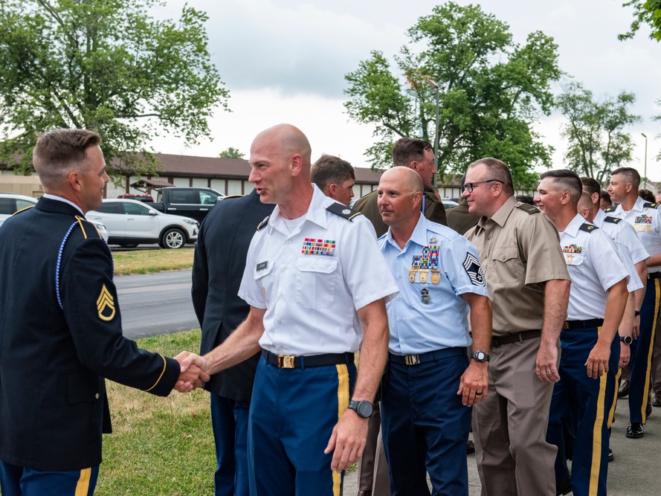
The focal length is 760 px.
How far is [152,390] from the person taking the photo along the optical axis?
3.27m

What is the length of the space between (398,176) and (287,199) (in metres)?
0.97

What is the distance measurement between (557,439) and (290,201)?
2.84 m

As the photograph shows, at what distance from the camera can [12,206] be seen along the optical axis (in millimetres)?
23011

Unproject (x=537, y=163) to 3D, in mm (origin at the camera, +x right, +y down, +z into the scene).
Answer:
(13380, -5439, 49077)

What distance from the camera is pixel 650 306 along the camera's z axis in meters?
7.09

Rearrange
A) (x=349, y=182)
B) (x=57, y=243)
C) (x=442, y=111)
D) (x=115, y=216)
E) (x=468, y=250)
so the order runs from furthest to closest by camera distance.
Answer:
(x=442, y=111), (x=115, y=216), (x=349, y=182), (x=468, y=250), (x=57, y=243)

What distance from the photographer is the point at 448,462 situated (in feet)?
12.5

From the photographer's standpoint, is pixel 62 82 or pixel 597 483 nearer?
pixel 597 483

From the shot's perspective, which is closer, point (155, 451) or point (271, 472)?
point (271, 472)

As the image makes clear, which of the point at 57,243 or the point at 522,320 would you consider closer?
the point at 57,243

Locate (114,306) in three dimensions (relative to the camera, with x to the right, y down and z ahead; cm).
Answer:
(-86, 23, 303)

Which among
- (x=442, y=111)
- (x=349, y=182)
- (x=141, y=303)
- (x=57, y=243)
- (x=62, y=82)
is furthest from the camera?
(x=442, y=111)

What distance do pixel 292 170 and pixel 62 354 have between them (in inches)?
45.6

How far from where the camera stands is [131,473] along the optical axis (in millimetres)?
5242

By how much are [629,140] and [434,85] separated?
5114cm

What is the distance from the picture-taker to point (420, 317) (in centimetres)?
391

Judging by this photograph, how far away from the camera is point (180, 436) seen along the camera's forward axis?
6.14 metres

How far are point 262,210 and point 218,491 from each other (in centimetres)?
173

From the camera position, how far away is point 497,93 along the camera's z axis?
4907cm

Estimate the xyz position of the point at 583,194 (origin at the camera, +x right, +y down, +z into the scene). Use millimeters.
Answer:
(2123, -450, 6364)

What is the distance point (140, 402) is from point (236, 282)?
3352 mm

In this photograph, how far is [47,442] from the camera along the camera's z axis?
2.92 metres
